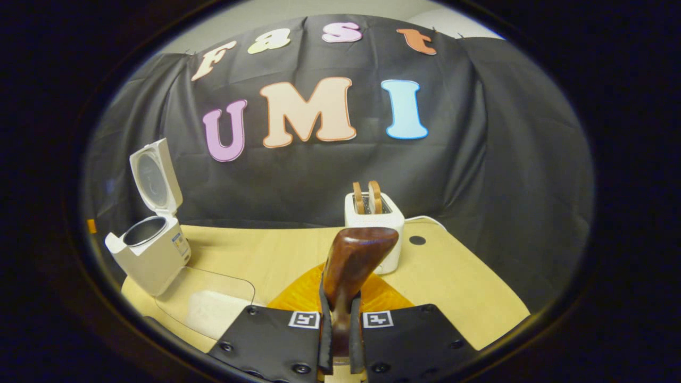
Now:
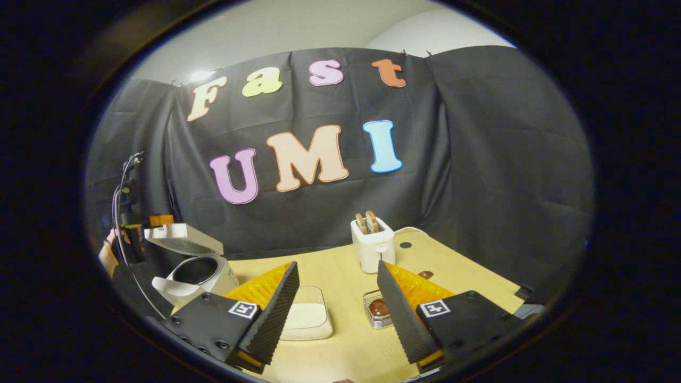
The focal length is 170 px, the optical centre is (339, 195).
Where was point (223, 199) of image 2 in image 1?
[210, 155]
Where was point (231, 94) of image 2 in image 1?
[237, 53]
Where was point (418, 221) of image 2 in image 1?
[438, 211]
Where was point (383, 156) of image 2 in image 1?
[404, 119]
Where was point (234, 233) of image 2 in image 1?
[215, 196]
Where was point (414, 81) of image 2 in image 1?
[445, 53]
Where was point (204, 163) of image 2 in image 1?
[198, 118]
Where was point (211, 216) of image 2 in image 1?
[195, 175]
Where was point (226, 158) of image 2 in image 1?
[218, 112]
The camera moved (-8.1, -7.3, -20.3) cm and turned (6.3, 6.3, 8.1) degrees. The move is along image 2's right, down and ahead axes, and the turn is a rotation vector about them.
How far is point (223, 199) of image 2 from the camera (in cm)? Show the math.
Same point in image 1: (210, 155)
Lens distortion: too large to triangulate
Depth by eye ≈ 76.0 cm
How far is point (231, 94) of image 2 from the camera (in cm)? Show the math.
Same point in image 1: (237, 53)
Lens distortion: too large to triangulate
Depth by eye ≈ 63.7 cm
